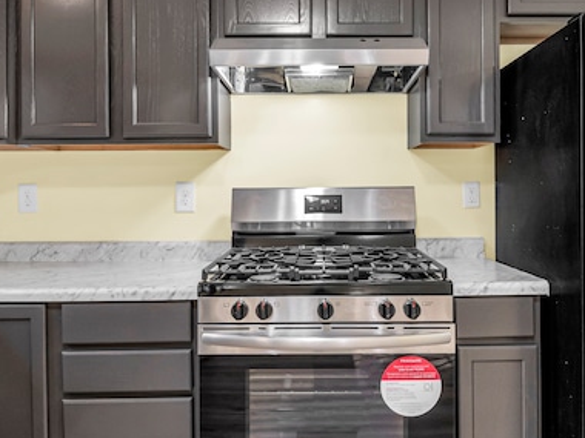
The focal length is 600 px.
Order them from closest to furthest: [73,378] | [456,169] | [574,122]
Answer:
[574,122]
[73,378]
[456,169]

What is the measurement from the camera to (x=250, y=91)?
2.55m

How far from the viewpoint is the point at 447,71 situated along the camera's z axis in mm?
2307

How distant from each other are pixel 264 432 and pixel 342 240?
3.05 feet

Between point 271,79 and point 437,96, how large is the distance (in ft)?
2.17

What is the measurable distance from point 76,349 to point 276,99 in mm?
1321

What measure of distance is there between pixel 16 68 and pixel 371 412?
6.06ft

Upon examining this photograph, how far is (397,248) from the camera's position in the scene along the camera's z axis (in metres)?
2.56

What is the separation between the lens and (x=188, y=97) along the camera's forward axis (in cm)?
234

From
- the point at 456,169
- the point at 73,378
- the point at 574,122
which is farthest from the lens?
the point at 456,169

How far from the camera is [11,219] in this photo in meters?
2.71

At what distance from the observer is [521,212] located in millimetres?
2272

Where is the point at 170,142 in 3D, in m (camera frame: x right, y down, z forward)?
(-0.48, -0.30, 2.35)

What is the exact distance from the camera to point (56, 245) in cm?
269

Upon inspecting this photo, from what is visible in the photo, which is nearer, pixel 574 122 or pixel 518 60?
pixel 574 122

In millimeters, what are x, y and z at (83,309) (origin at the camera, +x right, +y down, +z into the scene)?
(-687, 298, 2016)

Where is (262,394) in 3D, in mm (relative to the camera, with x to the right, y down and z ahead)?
(-95, 564, 1949)

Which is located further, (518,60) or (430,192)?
(430,192)

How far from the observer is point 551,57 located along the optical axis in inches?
73.8

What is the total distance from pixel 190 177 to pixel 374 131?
33.6 inches

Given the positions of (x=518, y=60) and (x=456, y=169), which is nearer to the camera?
(x=518, y=60)

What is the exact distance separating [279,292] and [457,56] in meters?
1.18

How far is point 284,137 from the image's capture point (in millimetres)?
2658
